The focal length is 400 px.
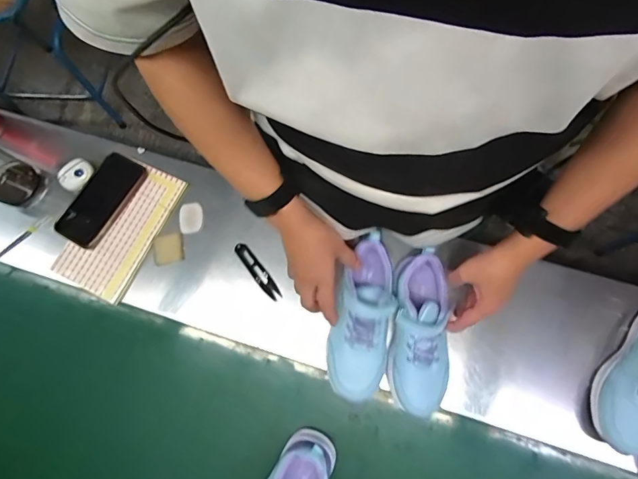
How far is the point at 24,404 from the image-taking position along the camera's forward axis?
2.123ft

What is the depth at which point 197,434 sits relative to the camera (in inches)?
30.23

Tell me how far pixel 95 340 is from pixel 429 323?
0.557 meters

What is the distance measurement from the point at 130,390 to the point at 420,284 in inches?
21.08

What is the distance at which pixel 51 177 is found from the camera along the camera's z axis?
0.700m

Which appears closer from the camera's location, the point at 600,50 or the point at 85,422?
the point at 600,50

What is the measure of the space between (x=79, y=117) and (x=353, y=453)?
5.157 ft

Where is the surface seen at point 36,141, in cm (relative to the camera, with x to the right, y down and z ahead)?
(-52.7, -18.7, 77.4)

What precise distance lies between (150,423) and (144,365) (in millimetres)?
97

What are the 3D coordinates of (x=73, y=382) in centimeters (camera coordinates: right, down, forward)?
(-39.2, 22.6, 69.1)

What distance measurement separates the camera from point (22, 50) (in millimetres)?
1593

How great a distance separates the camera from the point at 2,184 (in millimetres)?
680

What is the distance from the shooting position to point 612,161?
1.148 feet

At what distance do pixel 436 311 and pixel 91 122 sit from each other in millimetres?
1570

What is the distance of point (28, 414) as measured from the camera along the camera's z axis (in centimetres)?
64.8

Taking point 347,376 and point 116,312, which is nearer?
point 347,376

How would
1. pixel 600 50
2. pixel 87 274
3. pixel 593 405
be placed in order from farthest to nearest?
pixel 87 274, pixel 593 405, pixel 600 50

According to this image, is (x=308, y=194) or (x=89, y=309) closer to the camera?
(x=308, y=194)

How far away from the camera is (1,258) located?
2.204 ft

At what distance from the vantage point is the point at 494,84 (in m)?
0.216

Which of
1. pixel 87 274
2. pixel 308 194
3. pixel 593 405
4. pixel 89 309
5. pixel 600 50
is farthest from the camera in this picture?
pixel 89 309

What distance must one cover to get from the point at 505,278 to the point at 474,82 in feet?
0.996

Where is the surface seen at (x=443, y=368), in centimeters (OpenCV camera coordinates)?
(16.2, 16.4, 52.9)
